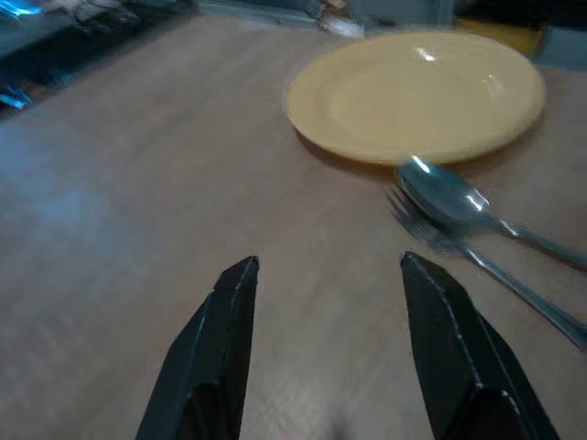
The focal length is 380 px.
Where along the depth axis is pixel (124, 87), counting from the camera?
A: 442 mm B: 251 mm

A

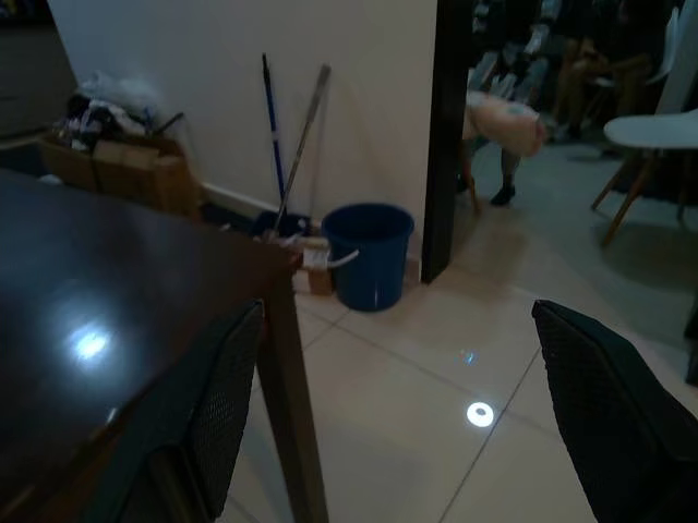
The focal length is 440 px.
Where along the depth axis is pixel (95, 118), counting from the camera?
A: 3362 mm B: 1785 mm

B

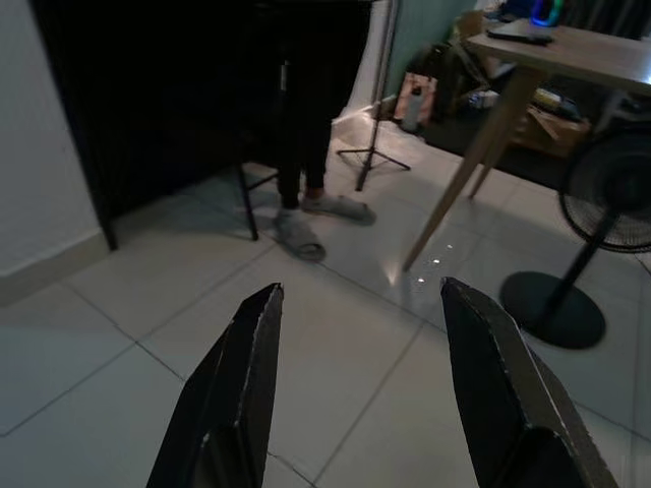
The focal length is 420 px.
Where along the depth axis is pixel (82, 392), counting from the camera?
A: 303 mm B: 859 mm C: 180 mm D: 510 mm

B

